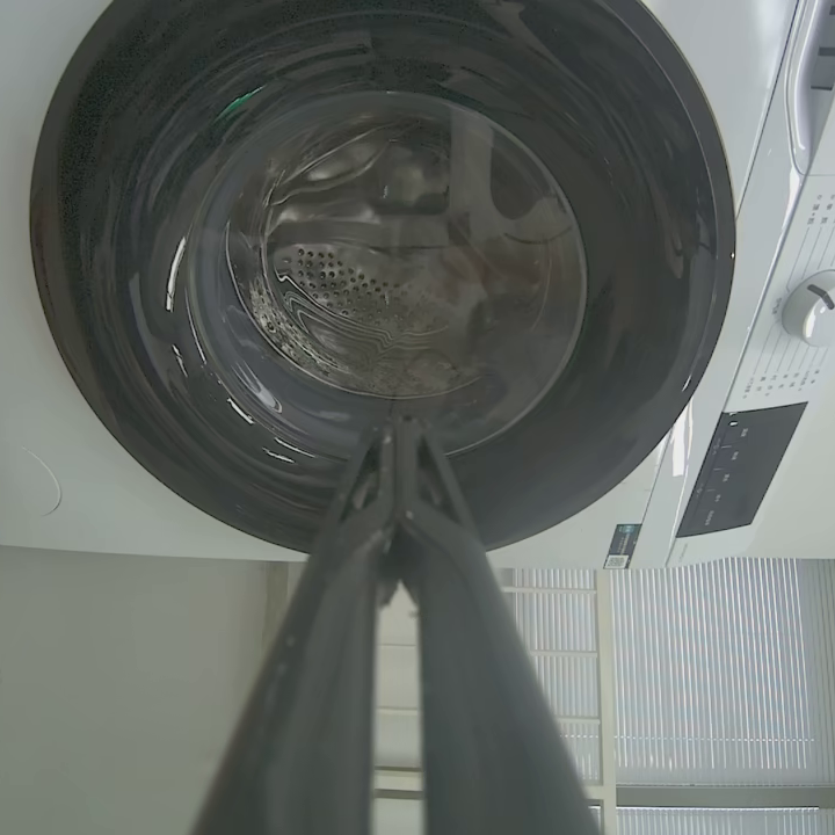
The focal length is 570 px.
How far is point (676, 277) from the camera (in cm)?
39.3
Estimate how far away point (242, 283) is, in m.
0.496
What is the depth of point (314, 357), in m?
0.540
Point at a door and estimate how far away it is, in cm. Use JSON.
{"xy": [135, 349], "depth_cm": 44.4}
